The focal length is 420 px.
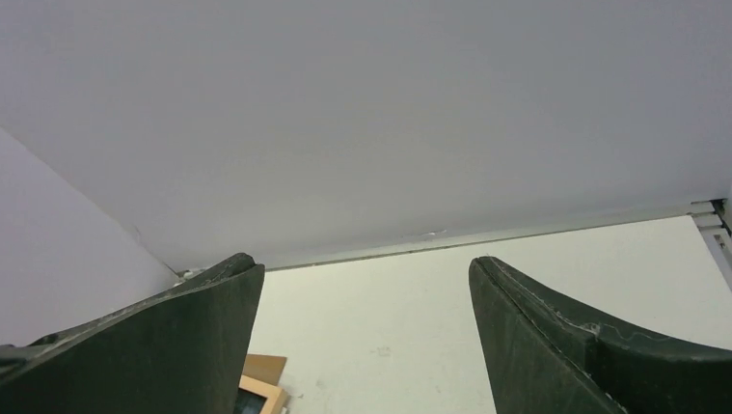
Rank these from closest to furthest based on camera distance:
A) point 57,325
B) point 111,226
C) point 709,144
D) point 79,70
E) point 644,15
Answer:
point 644,15
point 709,144
point 79,70
point 57,325
point 111,226

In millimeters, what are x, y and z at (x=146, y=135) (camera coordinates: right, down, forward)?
(-398, -129, 761)

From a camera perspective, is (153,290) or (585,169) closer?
(585,169)

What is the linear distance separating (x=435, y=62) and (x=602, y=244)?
415mm

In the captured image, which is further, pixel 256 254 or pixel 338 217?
pixel 256 254

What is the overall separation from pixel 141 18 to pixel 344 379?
634mm

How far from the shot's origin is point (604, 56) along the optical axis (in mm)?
544

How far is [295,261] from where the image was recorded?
0.961 m

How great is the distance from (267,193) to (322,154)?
0.164m

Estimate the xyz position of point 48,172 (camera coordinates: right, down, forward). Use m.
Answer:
(-0.651, -0.071, 0.860)

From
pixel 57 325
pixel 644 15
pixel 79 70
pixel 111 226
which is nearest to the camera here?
pixel 644 15

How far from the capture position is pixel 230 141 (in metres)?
0.745

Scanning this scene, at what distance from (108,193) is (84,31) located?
388mm

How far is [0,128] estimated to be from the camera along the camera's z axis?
0.795 meters

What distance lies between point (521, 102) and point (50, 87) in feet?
2.530

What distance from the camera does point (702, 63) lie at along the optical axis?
1.745ft

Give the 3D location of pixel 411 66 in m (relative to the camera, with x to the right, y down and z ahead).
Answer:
(0.064, -0.199, 0.592)

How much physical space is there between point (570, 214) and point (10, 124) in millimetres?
1058

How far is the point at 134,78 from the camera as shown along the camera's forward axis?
676 millimetres

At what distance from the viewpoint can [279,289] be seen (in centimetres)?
91.2

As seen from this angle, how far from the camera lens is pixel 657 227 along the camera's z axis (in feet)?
2.220

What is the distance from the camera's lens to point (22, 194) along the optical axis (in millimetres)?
809

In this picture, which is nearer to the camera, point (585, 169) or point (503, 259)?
point (585, 169)
